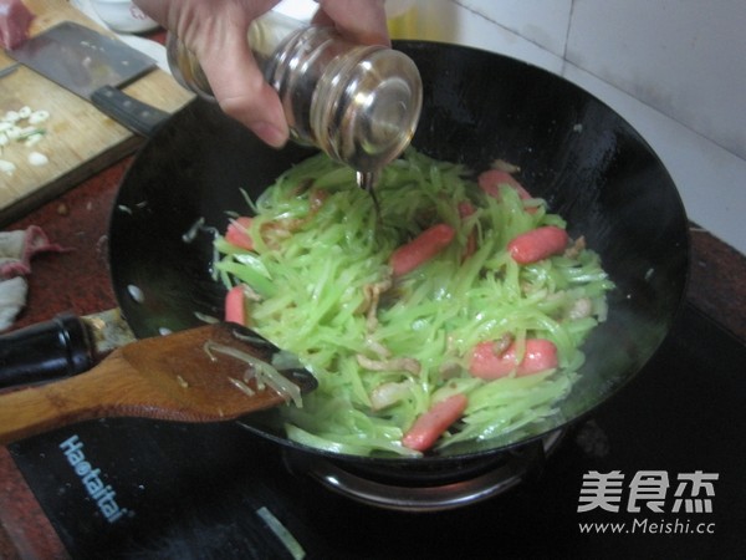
* **Euclidean distance the surface at <481, 125> to the stir-fried dish at pixel <413, 303>:** 14.0 cm
* **closer to camera (the stir-fried dish at pixel <413, 303> vs the kitchen knife at pixel <93, 71>):** the stir-fried dish
* **3D dist the glass seasoning bottle at pixel <328, 88> to the kitchen knife at pixel <93, 71>:** 34.9 cm
